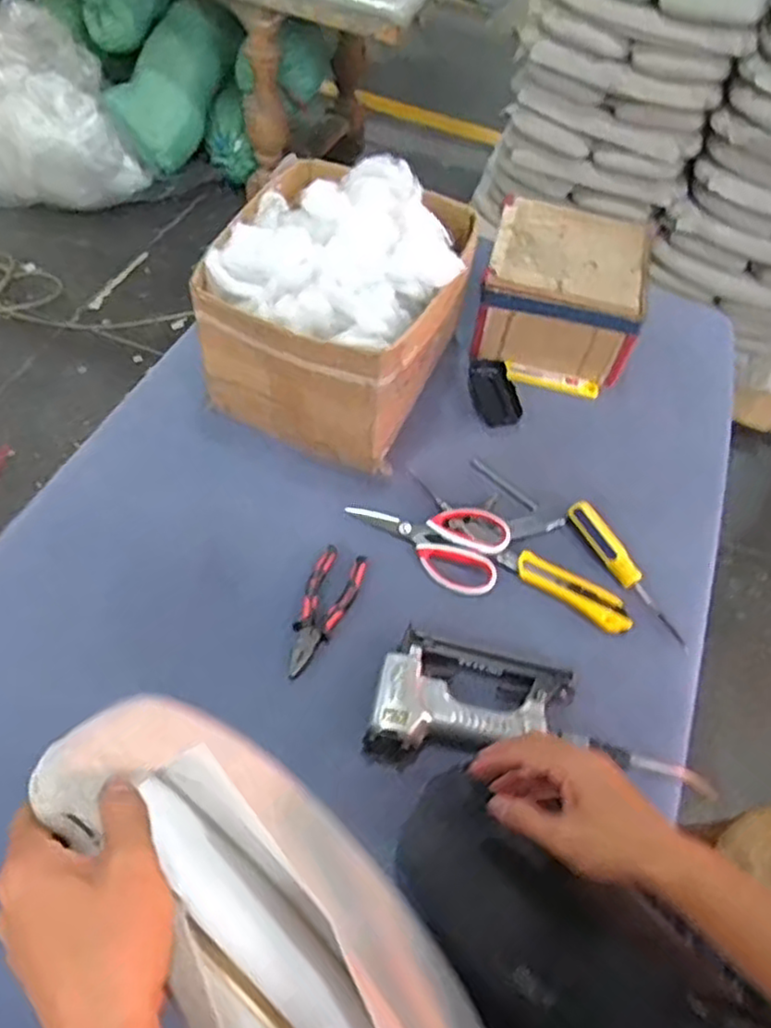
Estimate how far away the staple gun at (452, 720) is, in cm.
69.7
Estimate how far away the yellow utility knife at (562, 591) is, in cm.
80.6
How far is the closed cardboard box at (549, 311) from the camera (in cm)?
101.4
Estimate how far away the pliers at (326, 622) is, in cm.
76.3
